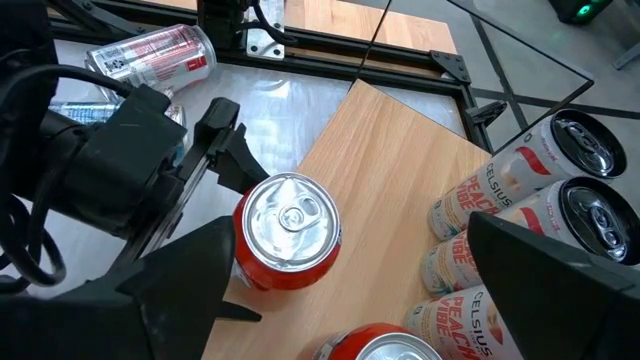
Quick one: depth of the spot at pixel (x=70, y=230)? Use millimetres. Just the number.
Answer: 293
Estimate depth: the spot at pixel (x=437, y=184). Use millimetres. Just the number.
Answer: 369
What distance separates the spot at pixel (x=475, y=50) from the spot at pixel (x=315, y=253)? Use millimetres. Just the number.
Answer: 2359
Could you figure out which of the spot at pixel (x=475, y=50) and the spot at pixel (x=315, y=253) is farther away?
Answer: spot at pixel (x=475, y=50)
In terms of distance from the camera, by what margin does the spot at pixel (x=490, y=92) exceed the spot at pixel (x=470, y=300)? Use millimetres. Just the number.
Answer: 1709
